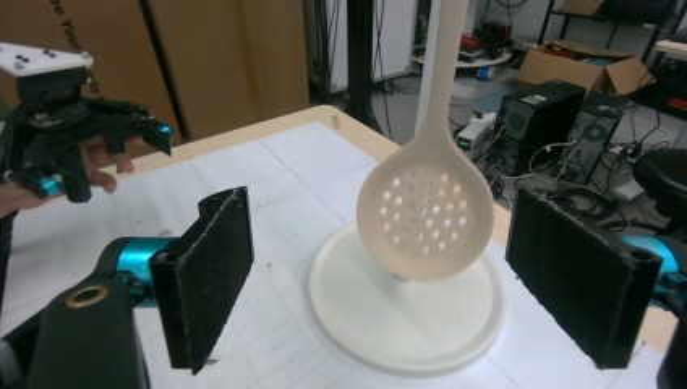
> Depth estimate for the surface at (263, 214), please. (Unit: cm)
48.5
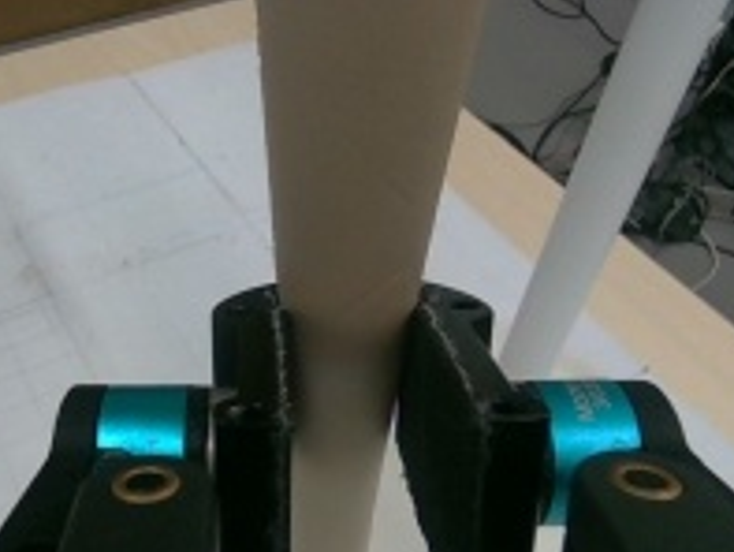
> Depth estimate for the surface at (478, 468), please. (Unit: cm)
7.6
